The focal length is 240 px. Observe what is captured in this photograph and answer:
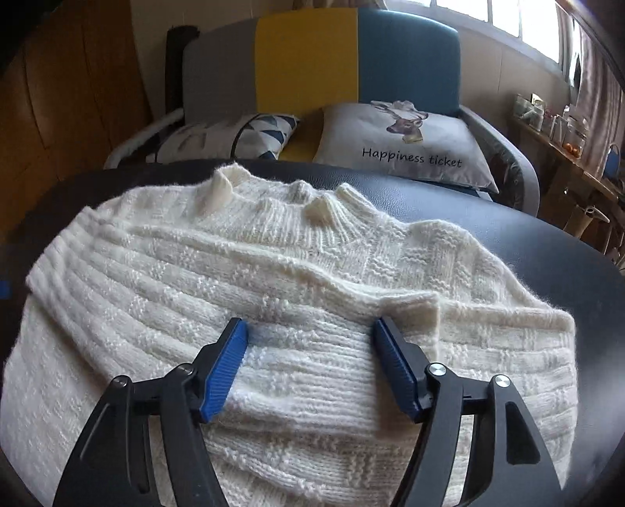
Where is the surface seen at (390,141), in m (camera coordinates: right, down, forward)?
(0.211, -0.313, 0.544)

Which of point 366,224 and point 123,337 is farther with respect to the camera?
point 366,224

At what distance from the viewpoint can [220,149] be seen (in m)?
0.596

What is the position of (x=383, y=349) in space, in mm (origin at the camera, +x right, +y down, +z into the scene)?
(33, 39, 99)

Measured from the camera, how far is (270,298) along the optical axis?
0.130m

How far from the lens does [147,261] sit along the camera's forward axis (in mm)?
156

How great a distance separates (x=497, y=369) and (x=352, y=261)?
11.8 cm

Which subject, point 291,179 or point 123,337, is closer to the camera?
point 123,337

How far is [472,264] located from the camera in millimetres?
141

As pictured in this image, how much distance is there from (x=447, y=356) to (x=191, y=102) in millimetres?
1161

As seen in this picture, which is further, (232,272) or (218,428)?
(232,272)

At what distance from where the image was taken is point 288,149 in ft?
2.299

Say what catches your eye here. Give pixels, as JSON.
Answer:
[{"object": "dark round table", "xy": [527, 241]}]

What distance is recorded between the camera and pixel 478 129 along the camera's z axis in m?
0.516

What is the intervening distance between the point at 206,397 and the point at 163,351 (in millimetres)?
69

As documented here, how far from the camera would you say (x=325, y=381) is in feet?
0.322

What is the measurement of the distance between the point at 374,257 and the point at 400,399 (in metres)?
0.101

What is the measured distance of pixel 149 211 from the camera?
0.674 ft
